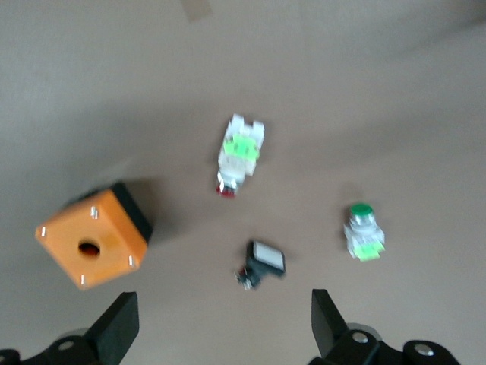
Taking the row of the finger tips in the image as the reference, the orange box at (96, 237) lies above it.
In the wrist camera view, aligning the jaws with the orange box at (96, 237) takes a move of 133 mm left and 2 mm up.
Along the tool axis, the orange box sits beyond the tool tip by 119 mm.
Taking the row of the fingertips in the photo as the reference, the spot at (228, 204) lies above it.
